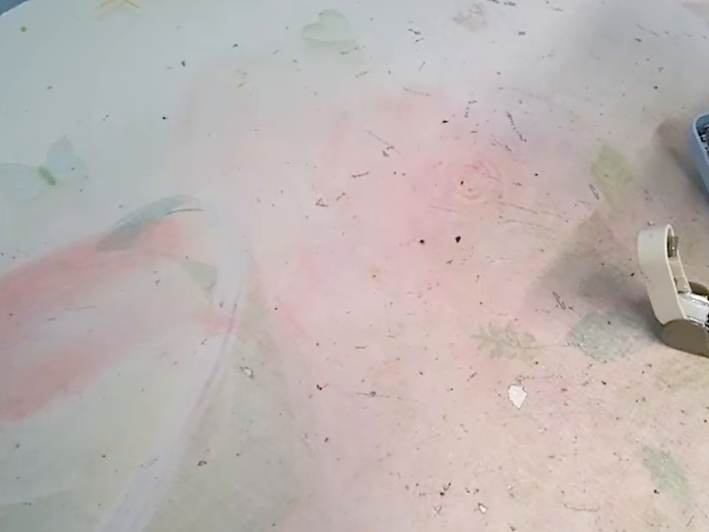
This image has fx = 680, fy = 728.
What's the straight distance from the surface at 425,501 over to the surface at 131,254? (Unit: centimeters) 20.4 centimeters
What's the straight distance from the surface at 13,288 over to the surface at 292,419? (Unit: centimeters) 15.7 centimeters
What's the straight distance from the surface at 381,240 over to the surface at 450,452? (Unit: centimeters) 12.9 centimeters
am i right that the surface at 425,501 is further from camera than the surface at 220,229 Nope
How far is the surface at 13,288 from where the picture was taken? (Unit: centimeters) 40.8 centimeters
